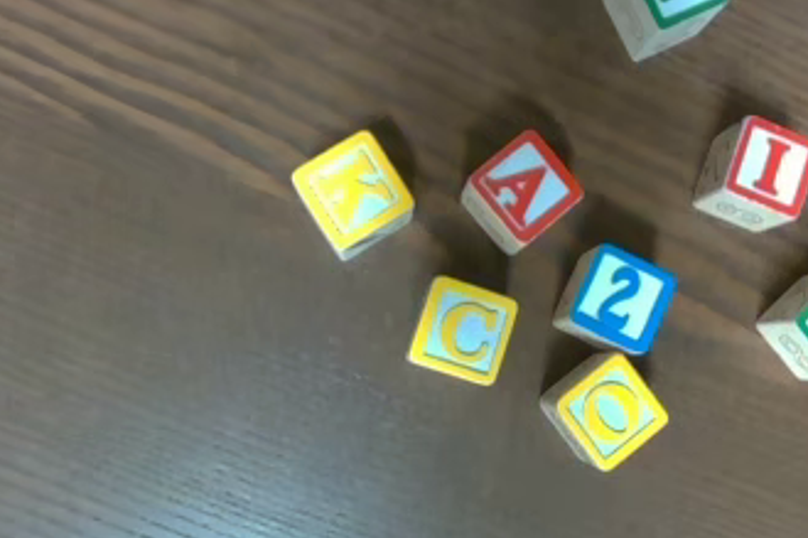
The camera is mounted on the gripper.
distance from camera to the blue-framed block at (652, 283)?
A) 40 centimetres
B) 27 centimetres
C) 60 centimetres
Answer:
B
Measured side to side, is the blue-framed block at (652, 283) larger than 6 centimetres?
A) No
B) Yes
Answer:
A
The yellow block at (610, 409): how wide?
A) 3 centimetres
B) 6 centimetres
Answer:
A
